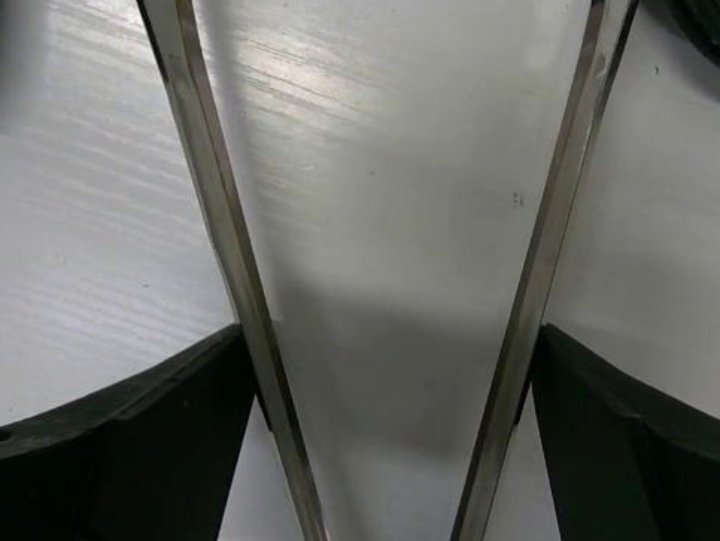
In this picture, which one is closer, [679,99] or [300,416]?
[679,99]

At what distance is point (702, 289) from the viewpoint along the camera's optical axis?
0.146m

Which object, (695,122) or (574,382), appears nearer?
(574,382)

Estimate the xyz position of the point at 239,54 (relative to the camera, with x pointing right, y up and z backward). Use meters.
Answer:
(-0.028, 0.051, -0.140)

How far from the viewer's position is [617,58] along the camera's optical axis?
0.135 meters

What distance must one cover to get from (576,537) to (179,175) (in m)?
0.119

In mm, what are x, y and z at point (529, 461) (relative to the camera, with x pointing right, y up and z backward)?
(47, -53, -159)

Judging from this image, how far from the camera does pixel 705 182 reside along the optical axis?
0.459 ft

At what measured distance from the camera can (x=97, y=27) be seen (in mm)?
140

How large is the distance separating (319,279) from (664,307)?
9.1cm

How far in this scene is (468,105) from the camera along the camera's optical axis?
13.9 cm

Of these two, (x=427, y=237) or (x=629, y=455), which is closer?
(x=629, y=455)

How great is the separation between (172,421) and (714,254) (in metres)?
0.134

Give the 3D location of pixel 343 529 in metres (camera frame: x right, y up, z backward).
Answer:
(-0.004, -0.073, -0.166)

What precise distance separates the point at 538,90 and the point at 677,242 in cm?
5.3

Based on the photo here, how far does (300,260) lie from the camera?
0.150 meters

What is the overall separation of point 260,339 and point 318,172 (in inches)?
1.78

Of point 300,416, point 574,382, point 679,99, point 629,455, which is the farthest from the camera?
point 300,416

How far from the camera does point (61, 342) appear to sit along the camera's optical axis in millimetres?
158

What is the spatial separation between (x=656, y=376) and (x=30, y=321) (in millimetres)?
165

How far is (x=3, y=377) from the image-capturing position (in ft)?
0.528

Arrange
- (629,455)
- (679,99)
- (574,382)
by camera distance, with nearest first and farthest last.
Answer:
1. (629,455)
2. (574,382)
3. (679,99)

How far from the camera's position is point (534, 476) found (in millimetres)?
160
